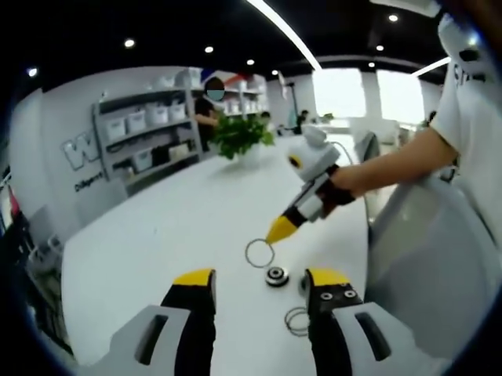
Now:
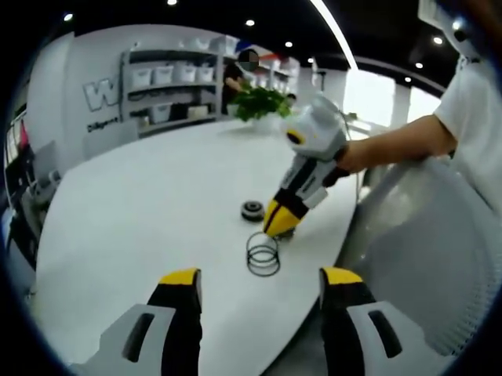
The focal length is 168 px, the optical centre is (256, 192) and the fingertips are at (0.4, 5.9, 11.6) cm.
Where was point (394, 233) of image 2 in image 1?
[409, 257]
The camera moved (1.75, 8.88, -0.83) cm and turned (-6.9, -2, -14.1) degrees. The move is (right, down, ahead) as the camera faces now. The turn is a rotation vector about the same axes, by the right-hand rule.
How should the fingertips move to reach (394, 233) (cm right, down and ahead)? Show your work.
In image 1: (409, 257)
Lens distortion: too large to triangulate
Depth by eye ≈ 19.9 cm
Right of the camera ≈ 22.6 cm
Down from the camera ≈ 6.6 cm
From the fingertips = (right, down, depth) - fingertips = (22.6, 6.6, 19.9) - (0.4, 5.9, 11.6) = (22.2, 0.7, 8.3) cm
Between the fingers? no
